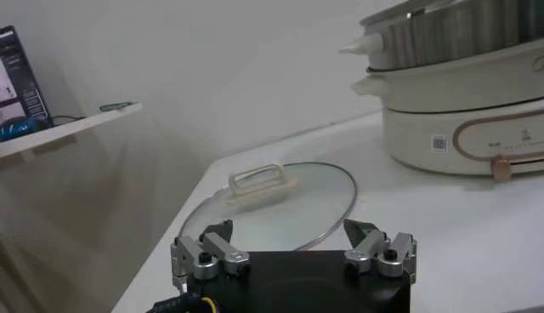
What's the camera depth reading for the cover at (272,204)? ~442 mm
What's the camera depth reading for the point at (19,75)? ~690 mm
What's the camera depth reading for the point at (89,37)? ~727 mm
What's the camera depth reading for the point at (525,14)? ~252 mm
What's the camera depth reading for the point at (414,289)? ~232 mm
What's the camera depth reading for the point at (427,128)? ~349 mm
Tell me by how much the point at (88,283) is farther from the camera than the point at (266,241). ~652 mm
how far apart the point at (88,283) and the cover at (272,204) ~961 mm
